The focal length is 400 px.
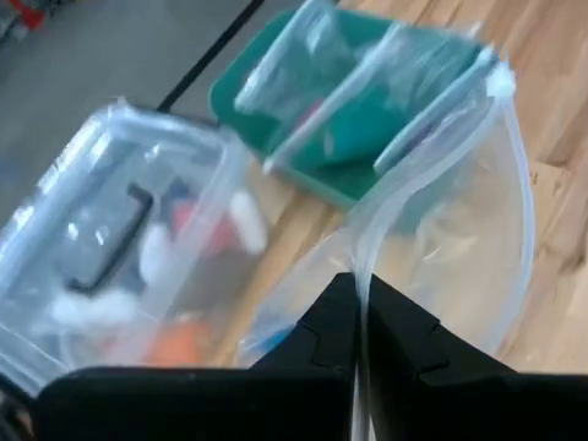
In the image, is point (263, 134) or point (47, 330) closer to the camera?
point (47, 330)

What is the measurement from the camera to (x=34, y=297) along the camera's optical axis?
13.32 inches

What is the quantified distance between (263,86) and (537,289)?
33.4 cm

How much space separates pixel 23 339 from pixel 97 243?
3.63 inches

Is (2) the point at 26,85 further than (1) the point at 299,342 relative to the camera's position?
Yes

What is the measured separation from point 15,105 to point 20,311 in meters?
2.278

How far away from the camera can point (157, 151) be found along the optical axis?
37.9 cm

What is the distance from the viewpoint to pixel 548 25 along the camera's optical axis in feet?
1.636

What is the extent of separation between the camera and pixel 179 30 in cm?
202.7

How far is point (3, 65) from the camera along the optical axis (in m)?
2.347

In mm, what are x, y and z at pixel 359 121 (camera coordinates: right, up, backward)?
(63, 95, -380)

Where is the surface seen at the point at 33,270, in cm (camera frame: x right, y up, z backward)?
(-22.9, -4.4, -35.3)

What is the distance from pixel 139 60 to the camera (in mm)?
2002

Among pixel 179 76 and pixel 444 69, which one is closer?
pixel 444 69

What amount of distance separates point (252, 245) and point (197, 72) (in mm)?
1603

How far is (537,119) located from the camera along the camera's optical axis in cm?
45.1

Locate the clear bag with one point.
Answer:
(360, 284)

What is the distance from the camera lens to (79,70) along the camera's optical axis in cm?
211.3
